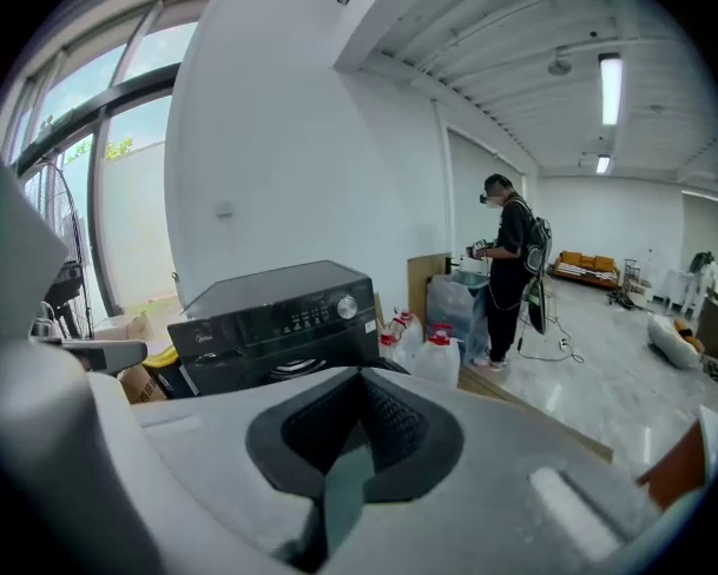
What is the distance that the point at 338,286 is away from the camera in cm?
48.7

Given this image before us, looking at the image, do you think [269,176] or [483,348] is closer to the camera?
[269,176]

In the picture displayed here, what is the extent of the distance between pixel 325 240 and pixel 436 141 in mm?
1557

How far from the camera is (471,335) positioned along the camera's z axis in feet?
4.451

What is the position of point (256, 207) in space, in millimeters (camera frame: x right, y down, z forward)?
(-621, -474, 930)

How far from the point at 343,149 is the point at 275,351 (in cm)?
130.5

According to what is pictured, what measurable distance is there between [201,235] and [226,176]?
38.1 cm

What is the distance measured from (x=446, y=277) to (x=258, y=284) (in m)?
1.547

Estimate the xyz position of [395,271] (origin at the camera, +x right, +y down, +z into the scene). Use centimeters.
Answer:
(31.5, -13.7, 150.9)

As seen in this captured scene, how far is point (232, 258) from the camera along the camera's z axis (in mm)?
943

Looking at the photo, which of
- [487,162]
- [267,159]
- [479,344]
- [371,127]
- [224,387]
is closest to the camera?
[224,387]

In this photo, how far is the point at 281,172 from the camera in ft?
3.060

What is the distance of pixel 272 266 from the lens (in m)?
1.063

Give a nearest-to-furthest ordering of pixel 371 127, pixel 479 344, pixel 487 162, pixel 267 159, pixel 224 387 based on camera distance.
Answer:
pixel 224 387
pixel 267 159
pixel 371 127
pixel 479 344
pixel 487 162

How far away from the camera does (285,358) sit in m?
0.452

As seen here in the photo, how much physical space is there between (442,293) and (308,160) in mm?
1504

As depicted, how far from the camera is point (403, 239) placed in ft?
4.833

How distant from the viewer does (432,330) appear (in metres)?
1.718

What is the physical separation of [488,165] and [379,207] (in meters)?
2.443

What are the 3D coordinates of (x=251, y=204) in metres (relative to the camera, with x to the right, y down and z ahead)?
(-0.648, -0.493, 0.914)

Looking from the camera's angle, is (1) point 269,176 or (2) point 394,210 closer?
(1) point 269,176

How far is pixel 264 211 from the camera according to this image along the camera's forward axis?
37.75 inches

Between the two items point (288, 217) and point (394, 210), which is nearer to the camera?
point (288, 217)
